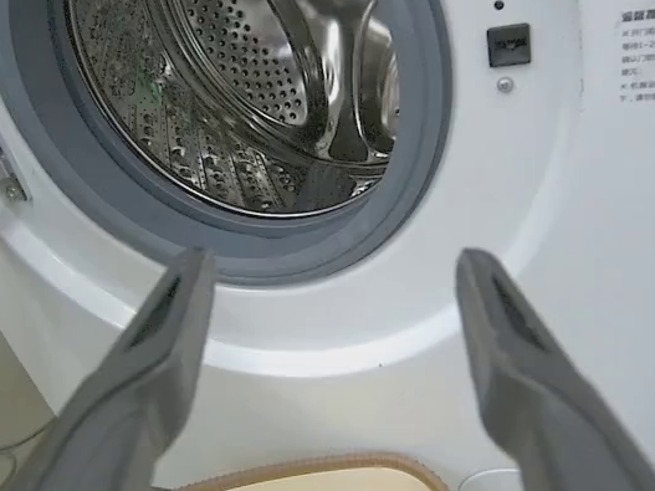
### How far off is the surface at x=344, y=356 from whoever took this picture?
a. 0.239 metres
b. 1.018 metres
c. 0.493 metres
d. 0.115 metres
c.

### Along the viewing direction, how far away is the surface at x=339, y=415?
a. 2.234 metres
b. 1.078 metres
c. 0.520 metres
c.

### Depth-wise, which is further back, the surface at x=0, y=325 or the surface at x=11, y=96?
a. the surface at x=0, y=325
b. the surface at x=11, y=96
a.

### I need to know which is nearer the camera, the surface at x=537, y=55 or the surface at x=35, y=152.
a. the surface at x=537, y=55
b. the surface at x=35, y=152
a.

